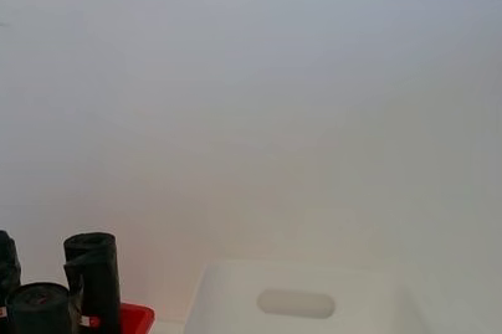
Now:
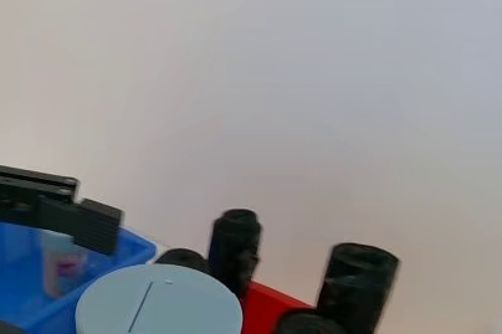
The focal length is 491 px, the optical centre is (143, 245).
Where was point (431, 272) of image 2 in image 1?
[169, 247]
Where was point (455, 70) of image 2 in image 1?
[131, 95]
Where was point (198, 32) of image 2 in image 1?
out of view
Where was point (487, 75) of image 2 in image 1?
[151, 95]
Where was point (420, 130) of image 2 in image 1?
[125, 143]
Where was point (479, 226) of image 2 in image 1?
[185, 204]
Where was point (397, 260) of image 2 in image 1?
[112, 237]
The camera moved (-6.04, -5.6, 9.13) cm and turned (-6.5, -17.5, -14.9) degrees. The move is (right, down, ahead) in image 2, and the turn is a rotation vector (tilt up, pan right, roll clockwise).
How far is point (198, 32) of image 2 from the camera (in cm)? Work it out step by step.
In image 1: out of view, so can't triangulate
Depth by eye ≈ 51.9 cm
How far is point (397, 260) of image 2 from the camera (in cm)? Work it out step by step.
In image 1: (112, 237)
Lens distortion: small
With the camera's turn undone = (112, 237) rotated by (6.5, 17.5, 14.9) degrees = (274, 192)
Disparity in x = 274 − 397 = -123 px
Pixels from centre = 274 − 143 = 131 px
Depth = (focal length × move right − pixels from centre × move ahead) / disparity = (491 × (-6.04) − 131 × 9.13) / (-123) = (-2965.64 − 1196.03) / (-123) = -4161.67 / (-123) = 33.8 cm
